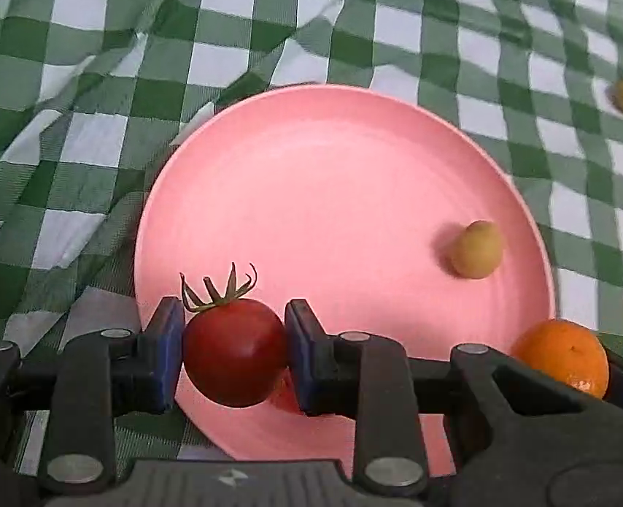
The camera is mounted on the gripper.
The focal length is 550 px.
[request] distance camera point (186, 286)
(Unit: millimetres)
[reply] 220 mm
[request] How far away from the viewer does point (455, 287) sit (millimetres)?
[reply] 270 mm
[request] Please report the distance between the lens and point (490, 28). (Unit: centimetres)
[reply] 36.0 cm
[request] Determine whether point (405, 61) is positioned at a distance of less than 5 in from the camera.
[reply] no
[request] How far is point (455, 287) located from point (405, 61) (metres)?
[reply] 0.155 m
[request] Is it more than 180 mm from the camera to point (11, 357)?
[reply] no
